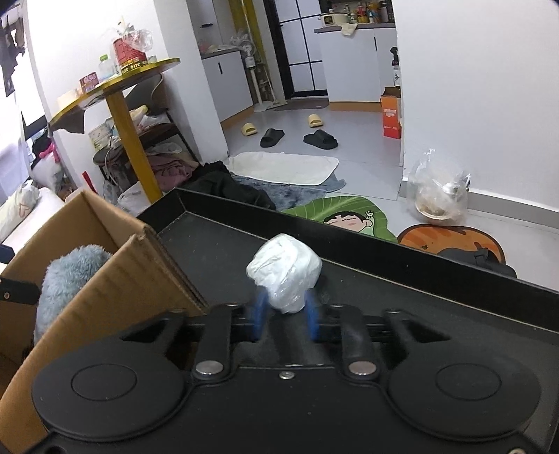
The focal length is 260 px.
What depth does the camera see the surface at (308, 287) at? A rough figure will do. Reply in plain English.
The camera is separated from the surface at (308, 287) by 0.14m.
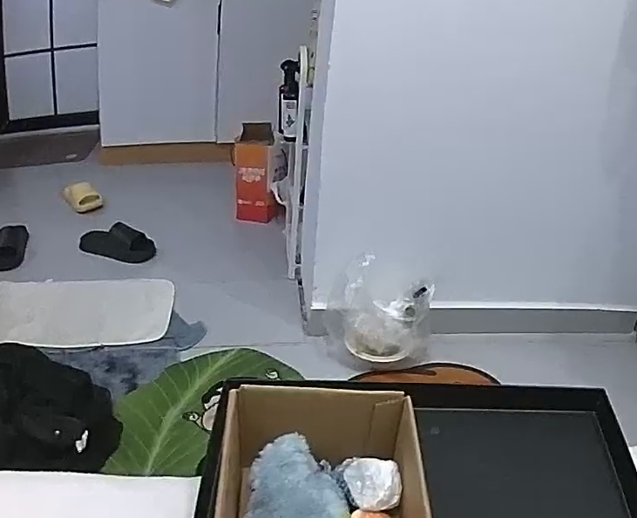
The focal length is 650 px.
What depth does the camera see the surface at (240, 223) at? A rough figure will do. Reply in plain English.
The camera is separated from the surface at (240, 223) by 2.06m.
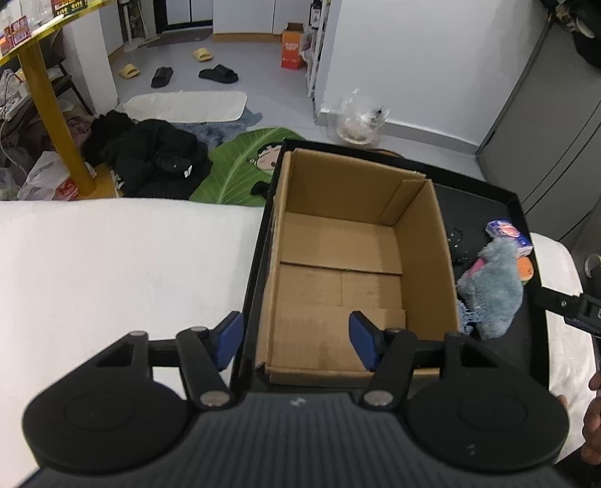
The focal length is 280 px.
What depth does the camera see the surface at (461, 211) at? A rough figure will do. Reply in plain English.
The camera is separated from the surface at (461, 211) by 0.37m.
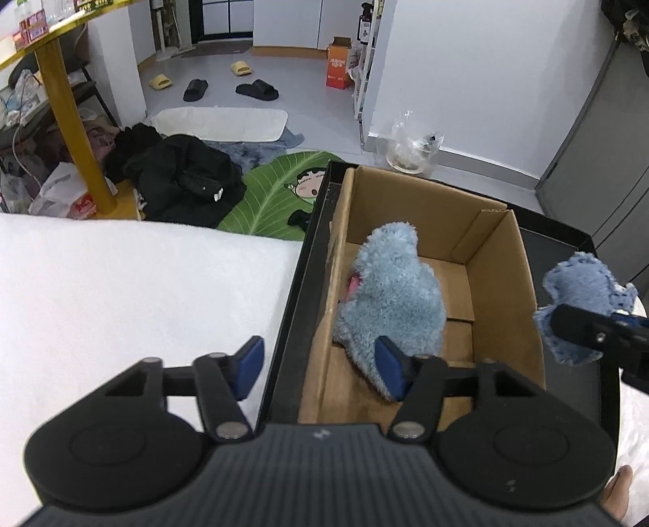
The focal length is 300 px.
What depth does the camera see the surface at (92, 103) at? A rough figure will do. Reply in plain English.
The camera is separated from the surface at (92, 103) by 0.85m.
